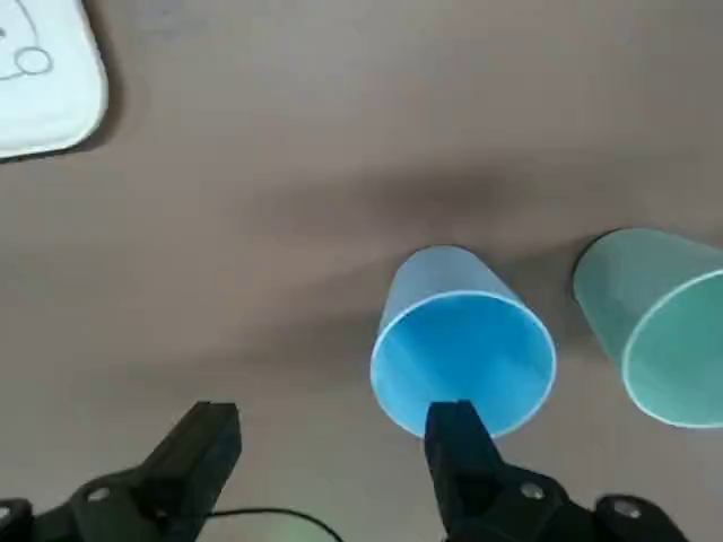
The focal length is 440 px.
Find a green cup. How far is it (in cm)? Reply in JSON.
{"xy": [649, 285], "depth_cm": 17.8}
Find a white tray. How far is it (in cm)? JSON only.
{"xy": [53, 85], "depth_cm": 22.0}
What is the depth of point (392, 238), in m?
0.25
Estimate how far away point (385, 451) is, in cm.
30.9
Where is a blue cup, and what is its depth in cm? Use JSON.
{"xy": [458, 338], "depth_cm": 24.8}
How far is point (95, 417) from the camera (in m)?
0.31
